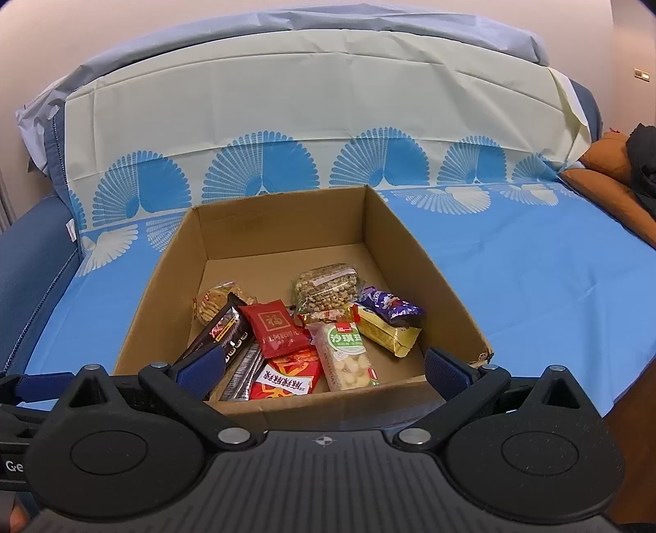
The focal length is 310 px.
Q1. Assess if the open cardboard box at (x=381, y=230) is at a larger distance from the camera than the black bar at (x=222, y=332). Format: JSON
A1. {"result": true}

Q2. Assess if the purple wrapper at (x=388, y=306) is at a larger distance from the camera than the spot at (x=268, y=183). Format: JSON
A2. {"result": false}

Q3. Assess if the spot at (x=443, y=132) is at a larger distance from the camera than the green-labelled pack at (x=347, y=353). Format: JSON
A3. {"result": true}

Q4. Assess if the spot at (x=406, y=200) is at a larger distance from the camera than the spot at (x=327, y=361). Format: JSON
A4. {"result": true}

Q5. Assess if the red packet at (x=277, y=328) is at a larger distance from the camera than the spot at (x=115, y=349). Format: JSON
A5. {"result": false}

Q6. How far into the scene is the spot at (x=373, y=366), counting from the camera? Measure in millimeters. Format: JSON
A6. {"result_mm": 303}

